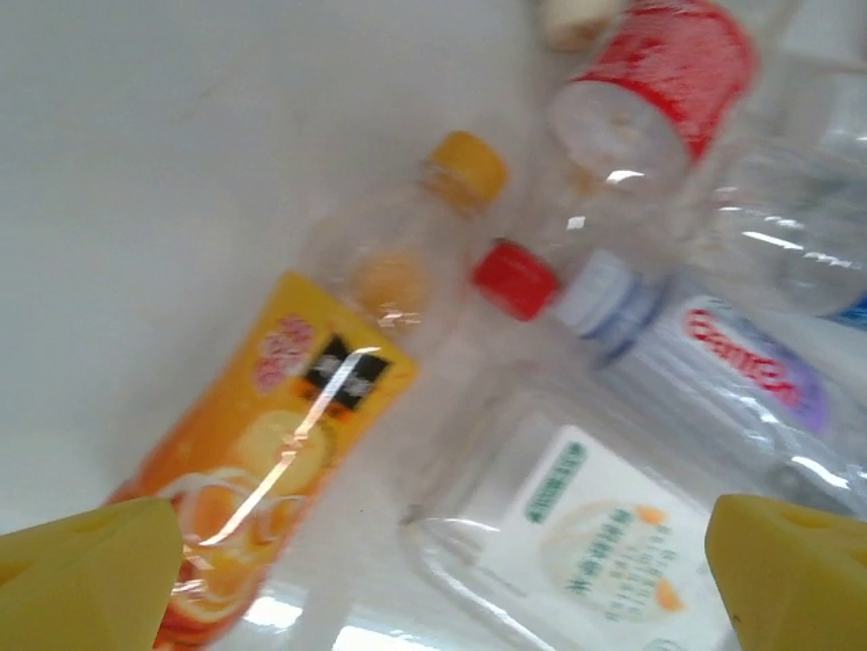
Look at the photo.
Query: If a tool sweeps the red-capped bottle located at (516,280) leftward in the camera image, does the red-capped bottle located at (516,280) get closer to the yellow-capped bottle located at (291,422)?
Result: yes
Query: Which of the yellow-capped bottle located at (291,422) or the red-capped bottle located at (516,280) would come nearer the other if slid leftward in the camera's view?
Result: the red-capped bottle
